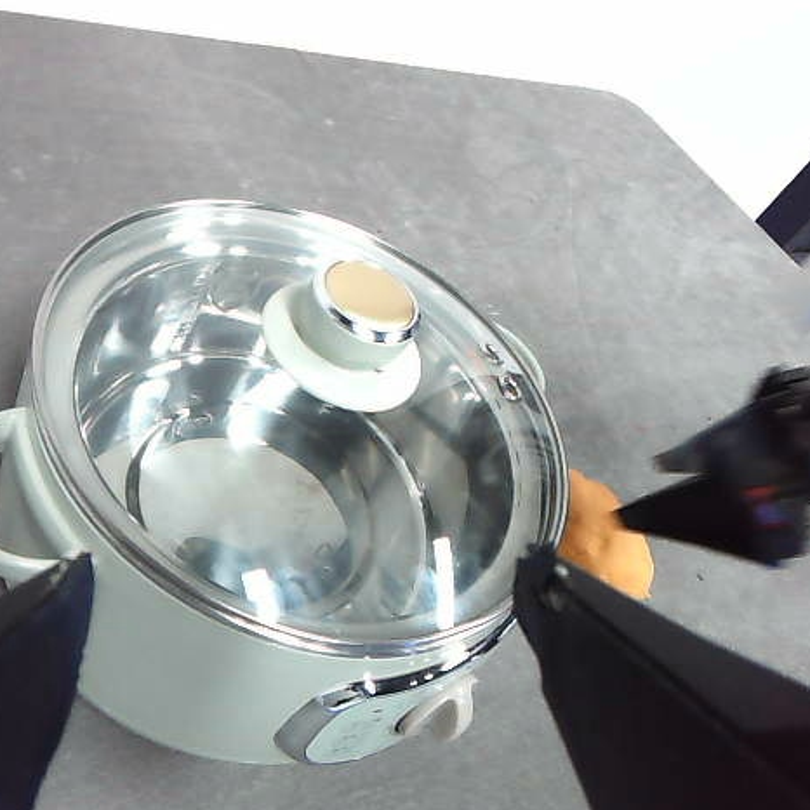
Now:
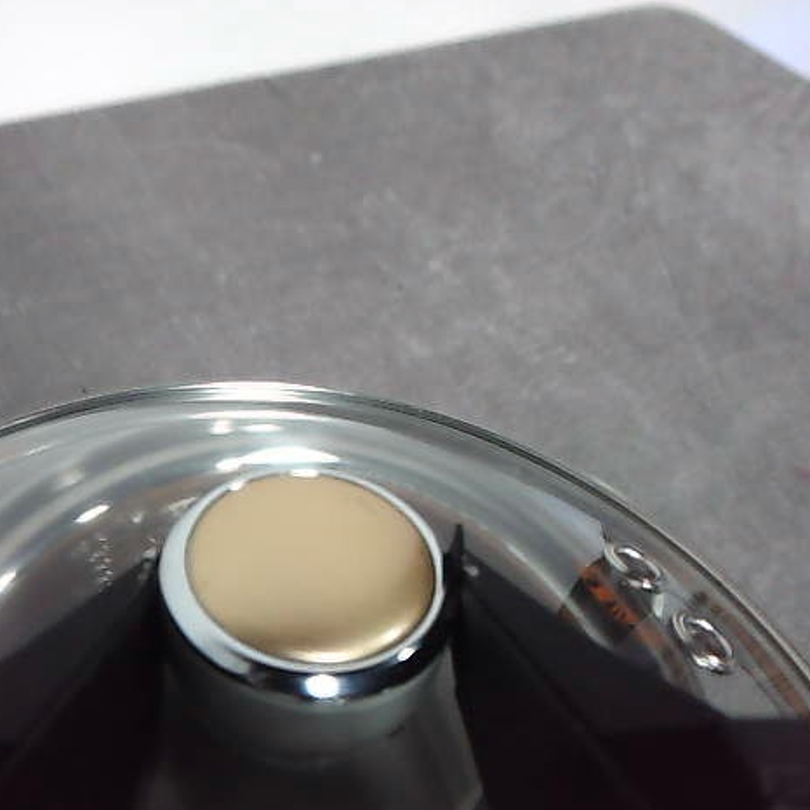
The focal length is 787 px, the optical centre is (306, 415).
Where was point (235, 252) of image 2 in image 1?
[258, 170]
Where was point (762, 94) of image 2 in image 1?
[674, 179]
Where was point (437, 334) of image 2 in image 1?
hidden
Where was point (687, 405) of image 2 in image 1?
[570, 365]
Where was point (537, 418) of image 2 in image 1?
hidden
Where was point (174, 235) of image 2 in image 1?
[212, 144]
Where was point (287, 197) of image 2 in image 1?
[303, 143]
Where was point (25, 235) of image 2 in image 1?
[94, 109]
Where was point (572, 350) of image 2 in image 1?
[497, 308]
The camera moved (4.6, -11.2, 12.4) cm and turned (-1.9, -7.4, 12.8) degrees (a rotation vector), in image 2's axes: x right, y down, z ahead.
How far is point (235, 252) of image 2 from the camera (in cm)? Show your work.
Match in image 1: (258, 170)
Lens distortion: small
Without the rotation = (258, 170) rotated by (1.9, 7.4, -12.8) degrees = (303, 148)
Shift in y = 148 - 252 = -104 px
Pixels from centre = 148 - 415 = -267 px
Depth = (focal length * move down - pixels from centre * move ahead) / shift = (787 * (-11.2) - (-267) * 12.4) / (-104) = (-8814.4 - (-3310.8)) / (-104) = -5503.6 / (-104) = 52.9 cm
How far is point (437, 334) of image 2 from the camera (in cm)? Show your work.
Match in image 1: hidden, so can't triangulate
Depth by eye: about 50.8 cm
